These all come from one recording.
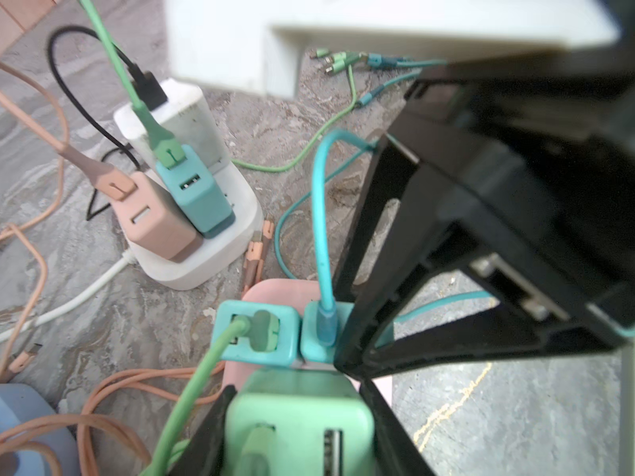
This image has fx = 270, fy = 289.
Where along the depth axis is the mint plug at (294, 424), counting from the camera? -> 7.0 cm
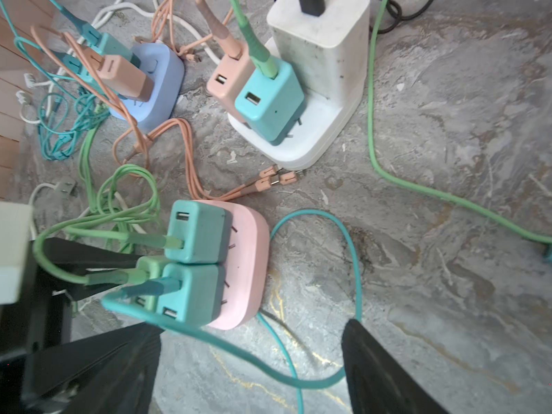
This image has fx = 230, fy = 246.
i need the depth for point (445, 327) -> 16.5 cm
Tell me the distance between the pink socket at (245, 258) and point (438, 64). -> 20.0 cm
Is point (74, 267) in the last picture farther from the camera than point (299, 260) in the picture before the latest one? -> no
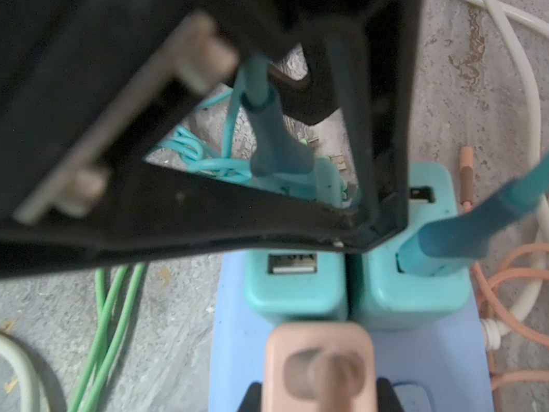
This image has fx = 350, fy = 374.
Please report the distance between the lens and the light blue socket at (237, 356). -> 12.0 cm
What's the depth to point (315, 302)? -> 8.7 cm
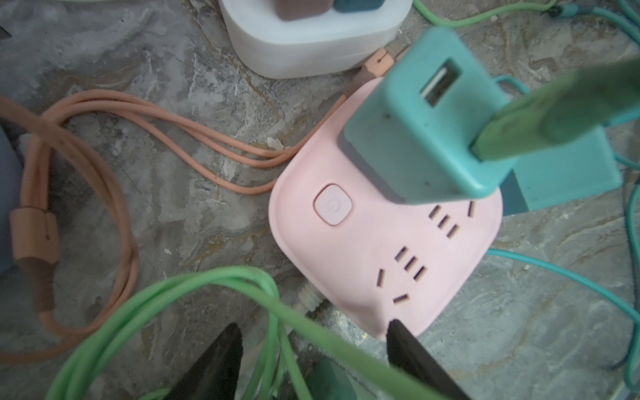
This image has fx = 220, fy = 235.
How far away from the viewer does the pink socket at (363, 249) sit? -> 10.1 cm
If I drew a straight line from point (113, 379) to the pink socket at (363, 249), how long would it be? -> 13.4 cm
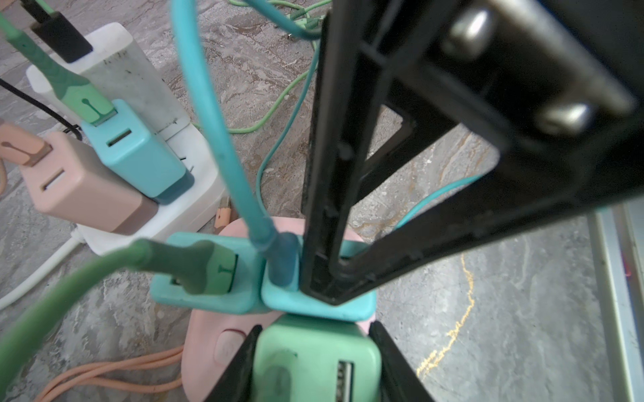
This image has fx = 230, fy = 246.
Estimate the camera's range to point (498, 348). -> 13.4 cm
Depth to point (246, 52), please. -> 25.2 cm
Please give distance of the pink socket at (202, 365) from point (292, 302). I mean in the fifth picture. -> 7.7 cm
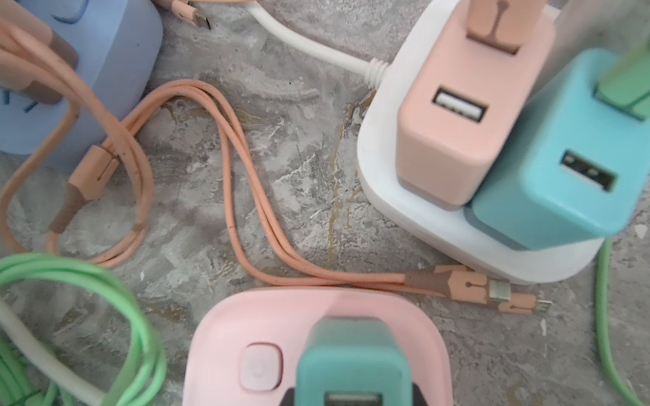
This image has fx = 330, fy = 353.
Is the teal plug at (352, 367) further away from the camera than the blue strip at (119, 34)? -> no
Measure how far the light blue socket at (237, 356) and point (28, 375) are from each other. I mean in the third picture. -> 9.5 cm
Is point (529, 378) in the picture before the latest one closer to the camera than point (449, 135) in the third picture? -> yes
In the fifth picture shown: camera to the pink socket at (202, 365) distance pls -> 11.3 cm
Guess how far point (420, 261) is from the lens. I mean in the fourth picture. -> 10.5 cm
